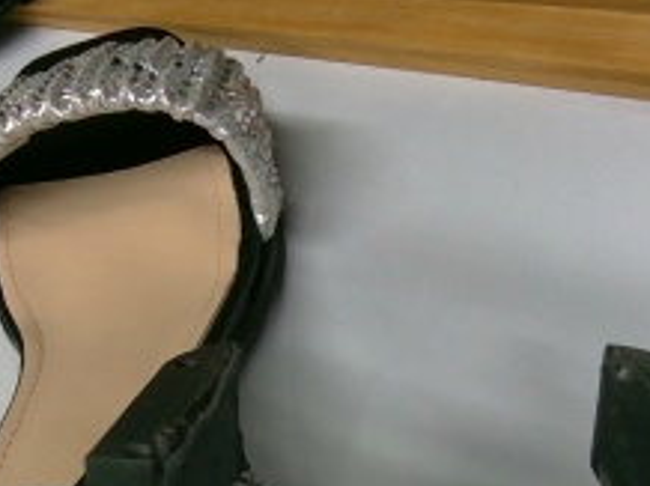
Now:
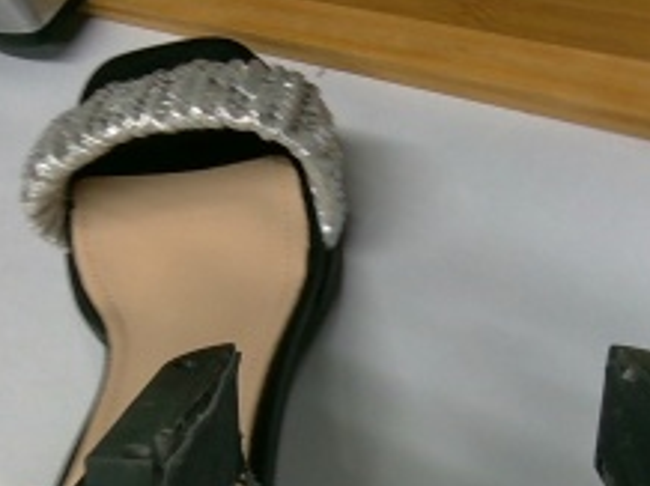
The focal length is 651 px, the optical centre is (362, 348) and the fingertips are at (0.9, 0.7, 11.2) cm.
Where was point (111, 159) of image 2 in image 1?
[24, 160]
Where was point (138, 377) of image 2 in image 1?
[53, 392]
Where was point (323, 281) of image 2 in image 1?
[259, 276]
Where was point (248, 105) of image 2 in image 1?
[155, 83]
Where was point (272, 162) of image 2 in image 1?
[202, 153]
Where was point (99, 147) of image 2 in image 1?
[0, 144]
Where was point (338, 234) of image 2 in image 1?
[275, 223]
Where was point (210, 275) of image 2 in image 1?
[135, 279]
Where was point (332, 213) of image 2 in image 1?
[266, 200]
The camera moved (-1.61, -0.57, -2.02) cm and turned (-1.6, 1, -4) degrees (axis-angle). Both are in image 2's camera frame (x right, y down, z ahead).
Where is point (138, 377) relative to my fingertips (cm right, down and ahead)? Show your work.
Same point in image 1: (53, 392)
Lens distortion: small
Without the rotation = (53, 392) rotated by (1.6, -1, 4) degrees = (38, 352)
Shift in x = 38 - 138 = -100 px
Pixels from centre = 38 - 362 = -324 px
Depth = (focal length · move right - pixels from centre · move ahead) / shift = (651 · (-1.61) - (-324) · (-2.02)) / (-100) = (-1048.11 - 654.48) / (-100) = -1702.59 / (-100) = 17.0 cm
Right of the camera = (x - centre x) · depth / focal length = (138 - 362) · 17.0 / 651 = -5.8 cm
Down from the camera = (y - centre y) · depth / focal length = (377 - 348) · 17.0 / 651 = 0.8 cm
Offset = (right, down, depth) - fingertips = (-5.8, 0.8, 17.0) - (0.9, 0.7, 11.2) = (-6.7, 0.1, 5.8) cm
If I closed now, would that point be between the fingertips? no
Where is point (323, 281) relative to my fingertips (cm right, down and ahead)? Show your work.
Same point in image 1: (259, 276)
Lens distortion: small
Without the rotation = (259, 276) rotated by (1.6, -1, 4) degrees = (253, 250)
Shift in x = 253 - 323 = -70 px
Pixels from centre = 253 - 362 = -109 px
Depth = (focal length · move right - pixels from centre · move ahead) / shift = (651 · (-1.61) - (-109) · (-2.02)) / (-70) = (-1048.11 - 220.18) / (-70) = -1268.29 / (-70) = 18.1 cm
Right of the camera = (x - centre x) · depth / focal length = (323 - 362) · 18.1 / 651 = -1.1 cm
Down from the camera = (y - centre y) · depth / focal length = (281 - 348) · 18.1 / 651 = -1.9 cm
Offset = (right, down, depth) - fingertips = (-1.1, -1.9, 18.1) - (0.9, 0.7, 11.2) = (-2.0, -2.6, 6.9) cm
If I closed now, would that point be between the fingertips? no
